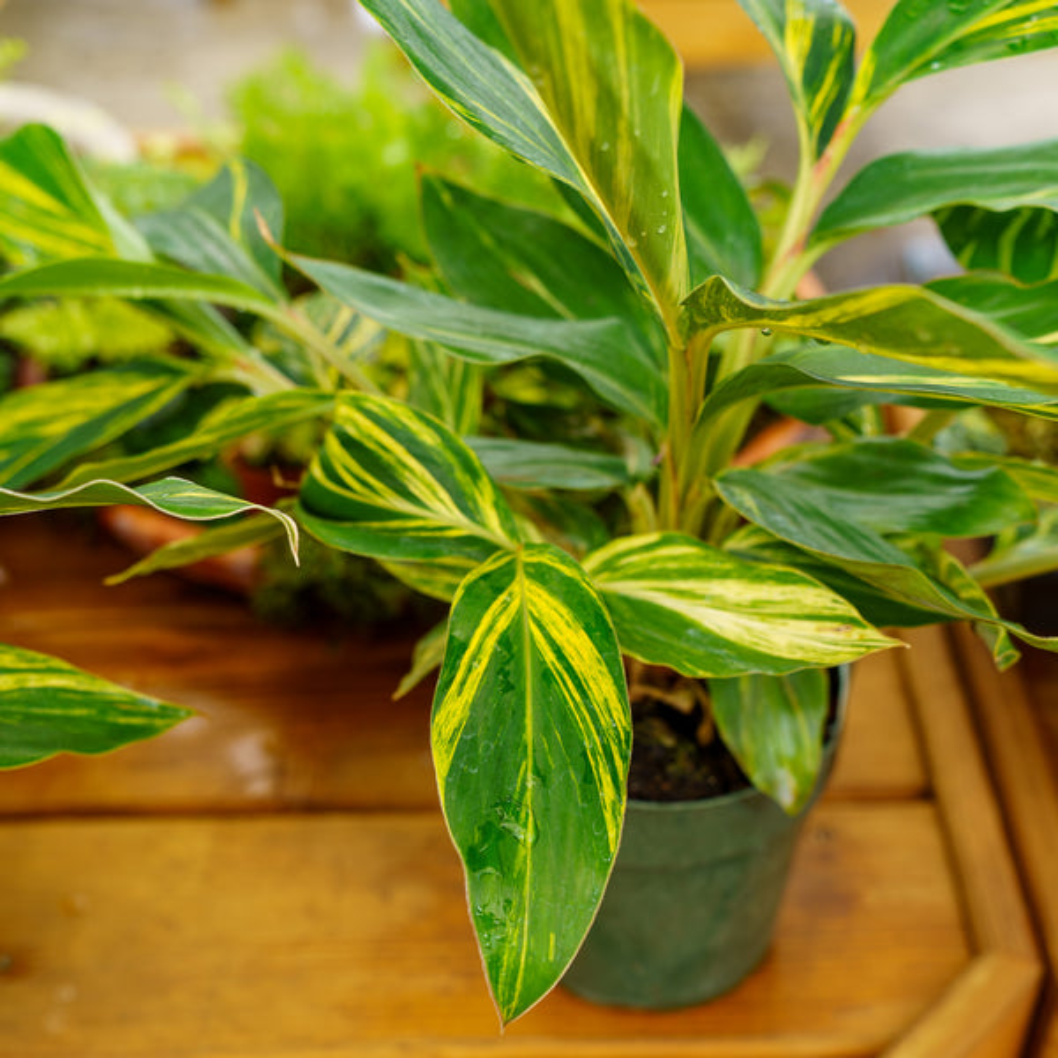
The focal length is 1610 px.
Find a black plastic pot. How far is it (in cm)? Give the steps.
Location: (693, 894)
Endpoints: (602, 1000), (845, 669)
Size in the image = sqrt((845 - 602)^2 + (1000 - 669)^2) = 411 px
Real size: about 18.3 cm
Distance from the camera = focal length * real size / size in the image = 1610 * 18.3 / 411 = 71.7 cm
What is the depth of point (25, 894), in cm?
80.8
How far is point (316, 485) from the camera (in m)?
0.62
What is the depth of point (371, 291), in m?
0.64
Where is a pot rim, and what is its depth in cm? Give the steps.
Location: (753, 790)
Endpoints: (644, 812), (847, 700)
Size in the image = sqrt((847 - 644)^2 + (812 - 700)^2) = 232 px
Real size: about 10.2 cm
Distance from the camera = focal length * real size / size in the image = 1610 * 10.2 / 232 = 70.8 cm
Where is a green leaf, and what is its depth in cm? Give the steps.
Location: (529, 764)
Endpoints: (529, 1004), (533, 545)
Size in the image = sqrt((533 - 529)^2 + (1004 - 545)^2) = 459 px
Real size: about 15.5 cm
Distance from the camera = focal length * real size / size in the image = 1610 * 15.5 / 459 = 54.4 cm
